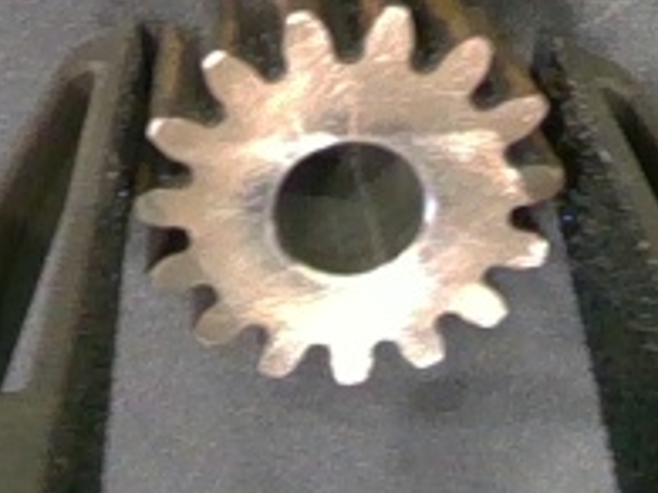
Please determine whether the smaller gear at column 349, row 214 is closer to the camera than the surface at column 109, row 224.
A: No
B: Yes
A: No
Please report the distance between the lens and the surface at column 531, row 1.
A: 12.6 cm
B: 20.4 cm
A: 12.6 cm
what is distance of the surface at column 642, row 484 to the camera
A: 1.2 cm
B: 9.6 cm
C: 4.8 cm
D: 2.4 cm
B: 9.6 cm
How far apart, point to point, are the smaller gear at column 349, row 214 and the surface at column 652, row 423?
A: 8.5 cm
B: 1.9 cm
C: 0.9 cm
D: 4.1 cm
D: 4.1 cm
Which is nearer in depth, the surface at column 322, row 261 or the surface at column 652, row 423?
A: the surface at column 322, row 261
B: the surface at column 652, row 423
B: the surface at column 652, row 423
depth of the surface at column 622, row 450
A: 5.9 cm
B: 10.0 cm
B: 10.0 cm
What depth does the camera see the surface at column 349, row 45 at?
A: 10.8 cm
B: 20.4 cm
A: 10.8 cm
